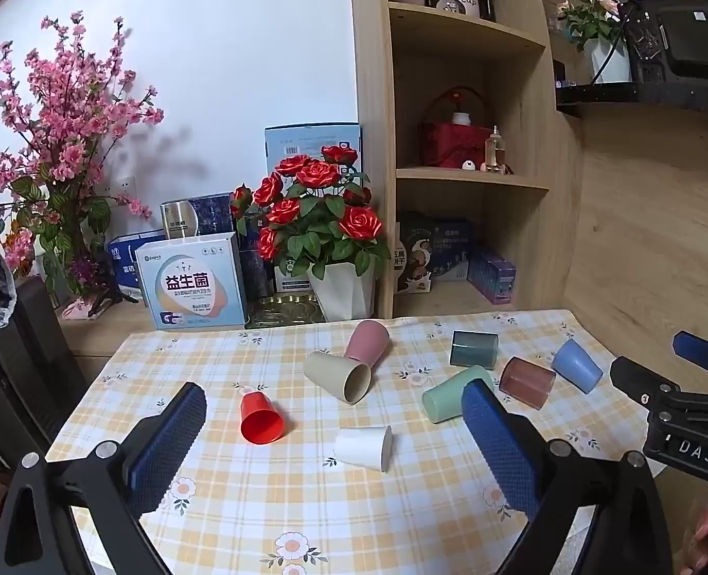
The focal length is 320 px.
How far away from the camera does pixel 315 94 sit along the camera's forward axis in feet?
2.696

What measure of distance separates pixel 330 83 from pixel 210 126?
1.288 ft

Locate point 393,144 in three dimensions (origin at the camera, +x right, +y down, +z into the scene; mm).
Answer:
(81, -279, 573)

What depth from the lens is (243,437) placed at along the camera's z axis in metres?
0.425

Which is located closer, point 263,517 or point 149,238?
point 263,517

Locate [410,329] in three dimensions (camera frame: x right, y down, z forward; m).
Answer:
(0.130, 0.096, 0.709)

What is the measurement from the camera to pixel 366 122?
74.2 centimetres

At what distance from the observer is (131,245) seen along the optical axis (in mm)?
843

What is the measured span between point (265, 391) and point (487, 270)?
2.356 feet

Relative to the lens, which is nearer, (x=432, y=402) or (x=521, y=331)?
(x=432, y=402)

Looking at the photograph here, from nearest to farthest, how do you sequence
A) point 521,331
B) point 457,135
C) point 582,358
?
point 582,358 → point 521,331 → point 457,135

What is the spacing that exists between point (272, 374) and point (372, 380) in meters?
0.187

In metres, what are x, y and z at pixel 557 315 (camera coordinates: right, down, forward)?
(0.564, 0.074, 0.742)

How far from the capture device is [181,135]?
817 millimetres

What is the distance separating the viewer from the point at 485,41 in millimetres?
567

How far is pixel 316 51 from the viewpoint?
2.501ft

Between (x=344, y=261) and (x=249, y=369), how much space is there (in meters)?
0.289

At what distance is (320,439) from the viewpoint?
430 millimetres

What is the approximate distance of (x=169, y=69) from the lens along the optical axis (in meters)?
0.711

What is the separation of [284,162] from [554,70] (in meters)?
0.702

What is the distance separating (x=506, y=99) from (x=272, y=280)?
0.897 metres

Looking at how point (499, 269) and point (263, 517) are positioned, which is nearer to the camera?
point (263, 517)

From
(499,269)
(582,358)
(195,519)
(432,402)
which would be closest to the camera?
(195,519)
